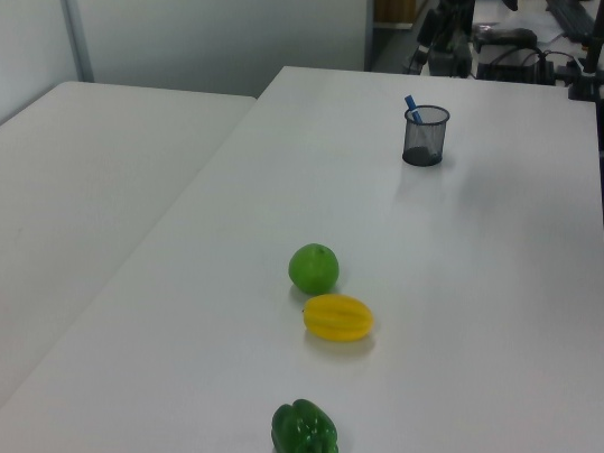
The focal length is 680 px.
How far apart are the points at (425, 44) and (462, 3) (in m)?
0.087
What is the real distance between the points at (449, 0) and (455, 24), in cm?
8.9
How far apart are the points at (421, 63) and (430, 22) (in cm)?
8.3
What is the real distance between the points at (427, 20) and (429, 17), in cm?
0.7
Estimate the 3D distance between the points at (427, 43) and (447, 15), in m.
0.058
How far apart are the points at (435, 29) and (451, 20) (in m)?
0.048
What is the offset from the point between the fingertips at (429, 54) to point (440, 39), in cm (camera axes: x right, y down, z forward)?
2.6, -3.3, 1.8
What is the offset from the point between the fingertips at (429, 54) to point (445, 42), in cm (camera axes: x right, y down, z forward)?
3.4, -2.8, 1.5
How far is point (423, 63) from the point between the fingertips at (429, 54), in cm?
5.0
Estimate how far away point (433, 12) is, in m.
1.171
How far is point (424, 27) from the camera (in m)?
1.187
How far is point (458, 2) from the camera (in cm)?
117.0
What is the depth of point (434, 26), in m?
1.176
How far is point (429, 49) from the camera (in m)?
1.225
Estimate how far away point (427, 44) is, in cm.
119.6
